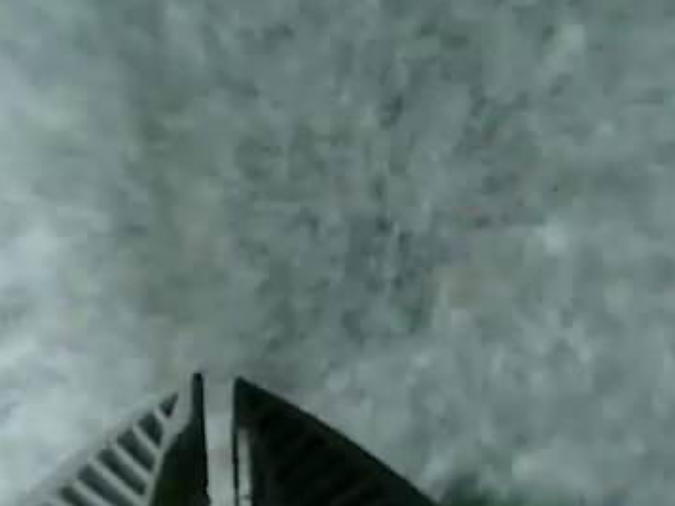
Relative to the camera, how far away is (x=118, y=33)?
3.87 inches

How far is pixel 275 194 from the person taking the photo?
0.348ft

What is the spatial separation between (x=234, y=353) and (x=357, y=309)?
0.058 ft

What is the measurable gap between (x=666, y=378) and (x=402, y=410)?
0.036m

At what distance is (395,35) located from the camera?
101 millimetres

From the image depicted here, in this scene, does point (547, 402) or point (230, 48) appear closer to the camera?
point (230, 48)

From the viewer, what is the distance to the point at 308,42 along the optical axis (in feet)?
0.326

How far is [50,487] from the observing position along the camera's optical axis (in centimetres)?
9.6

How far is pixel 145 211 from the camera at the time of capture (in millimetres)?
106

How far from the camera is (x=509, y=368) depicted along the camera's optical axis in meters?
0.116

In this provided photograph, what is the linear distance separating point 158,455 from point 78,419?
0.81 inches

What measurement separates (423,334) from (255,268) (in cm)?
2.4

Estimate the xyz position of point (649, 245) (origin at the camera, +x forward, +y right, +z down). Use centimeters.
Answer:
(11.1, 4.0, -0.1)

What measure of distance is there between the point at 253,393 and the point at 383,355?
1.9 cm

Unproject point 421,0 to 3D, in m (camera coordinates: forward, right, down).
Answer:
(0.100, 0.009, -0.029)

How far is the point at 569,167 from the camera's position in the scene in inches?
4.22

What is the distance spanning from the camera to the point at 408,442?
0.119 meters

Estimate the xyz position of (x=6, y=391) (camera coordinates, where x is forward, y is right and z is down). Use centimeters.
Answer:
(11.5, -4.5, 1.9)

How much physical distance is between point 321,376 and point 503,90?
43mm
